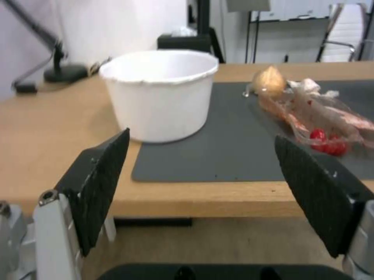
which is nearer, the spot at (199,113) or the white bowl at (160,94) The white bowl at (160,94)
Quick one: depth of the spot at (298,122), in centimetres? Approximately 35.9 cm
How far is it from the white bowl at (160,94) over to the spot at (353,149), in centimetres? Approximately 33.4 cm
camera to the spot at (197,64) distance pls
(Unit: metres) Approximately 0.441 m
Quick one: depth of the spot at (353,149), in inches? Approximately 12.5 in
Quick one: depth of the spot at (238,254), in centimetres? Approximately 107.4 cm
